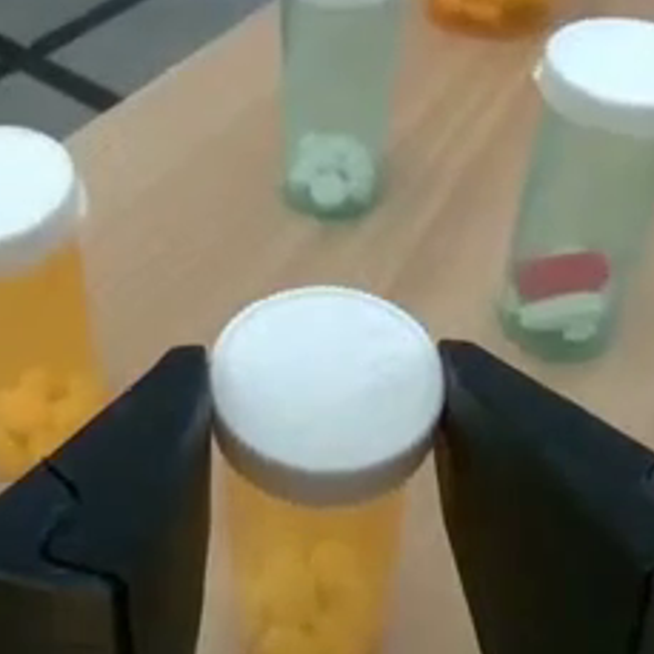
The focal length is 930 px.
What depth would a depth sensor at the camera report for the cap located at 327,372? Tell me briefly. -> The distance between the lens and the cap located at 327,372 is 89mm.
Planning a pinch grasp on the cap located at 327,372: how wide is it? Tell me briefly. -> Measured across, the cap located at 327,372 comes to 22mm.
